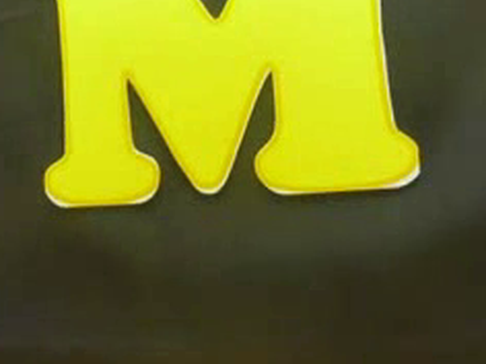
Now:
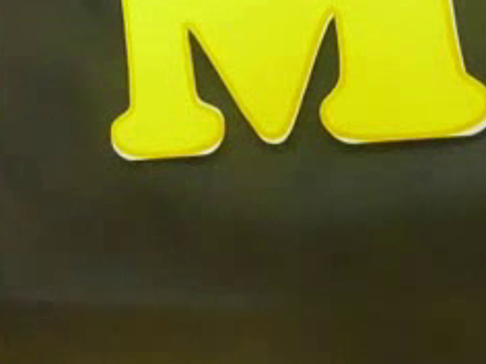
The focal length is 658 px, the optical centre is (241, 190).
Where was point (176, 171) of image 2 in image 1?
[107, 218]
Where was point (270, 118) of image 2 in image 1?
[205, 168]
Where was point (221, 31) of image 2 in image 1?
[159, 81]
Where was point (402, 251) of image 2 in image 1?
[328, 296]
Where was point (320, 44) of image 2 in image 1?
[256, 97]
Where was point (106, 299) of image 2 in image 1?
[33, 342]
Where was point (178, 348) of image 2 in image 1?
out of view
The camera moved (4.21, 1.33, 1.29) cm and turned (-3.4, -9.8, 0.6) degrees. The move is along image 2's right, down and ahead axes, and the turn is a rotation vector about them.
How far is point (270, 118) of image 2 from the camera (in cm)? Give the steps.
In image 1: (205, 168)
Lens distortion: too large to triangulate
Depth ~ 58.3 cm
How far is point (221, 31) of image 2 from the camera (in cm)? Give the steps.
In image 1: (159, 81)
Lens distortion: too large to triangulate
Depth ~ 57.9 cm
